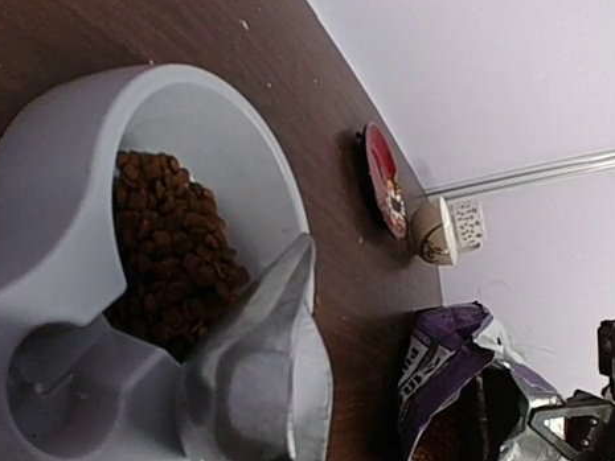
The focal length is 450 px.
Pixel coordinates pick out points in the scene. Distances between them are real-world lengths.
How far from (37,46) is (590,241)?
105.0cm

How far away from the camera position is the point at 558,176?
37.88 inches

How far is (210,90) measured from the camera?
17.8 centimetres

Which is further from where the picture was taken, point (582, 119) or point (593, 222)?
point (593, 222)

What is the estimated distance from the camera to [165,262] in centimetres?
16.5

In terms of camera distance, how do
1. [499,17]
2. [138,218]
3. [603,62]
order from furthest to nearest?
[603,62]
[499,17]
[138,218]

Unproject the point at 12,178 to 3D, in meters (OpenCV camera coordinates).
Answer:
(-0.093, -0.018, 0.119)

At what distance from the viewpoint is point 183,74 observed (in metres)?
0.16

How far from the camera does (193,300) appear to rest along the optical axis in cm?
17.2

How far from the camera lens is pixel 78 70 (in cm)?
17.5

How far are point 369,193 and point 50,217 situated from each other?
47.6 centimetres

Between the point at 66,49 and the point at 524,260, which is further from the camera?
the point at 524,260

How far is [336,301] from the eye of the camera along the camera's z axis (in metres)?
0.38

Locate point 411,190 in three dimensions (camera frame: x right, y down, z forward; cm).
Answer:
(20.1, -7.8, 84.1)

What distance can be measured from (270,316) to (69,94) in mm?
106

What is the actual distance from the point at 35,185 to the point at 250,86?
23.2 cm

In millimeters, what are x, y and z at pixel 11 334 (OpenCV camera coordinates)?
(-65, 21, 80)

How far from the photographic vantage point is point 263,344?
98 millimetres

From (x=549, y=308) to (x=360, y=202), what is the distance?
62.5 centimetres

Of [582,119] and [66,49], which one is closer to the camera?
[66,49]

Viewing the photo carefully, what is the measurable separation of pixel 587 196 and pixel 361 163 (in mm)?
696

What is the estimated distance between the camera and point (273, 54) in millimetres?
377

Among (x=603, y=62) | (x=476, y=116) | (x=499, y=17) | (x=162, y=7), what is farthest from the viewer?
(x=476, y=116)
